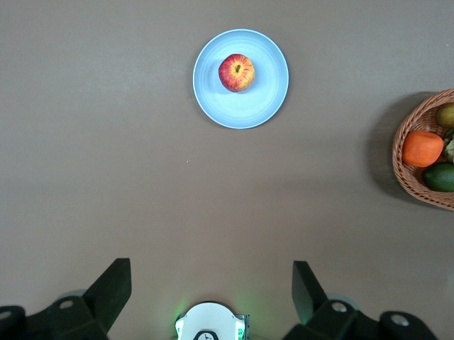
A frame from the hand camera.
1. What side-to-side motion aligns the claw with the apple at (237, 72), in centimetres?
2.5 centimetres to the right
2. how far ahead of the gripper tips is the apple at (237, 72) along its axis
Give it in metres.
around 0.386 metres
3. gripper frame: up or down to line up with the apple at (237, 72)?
up
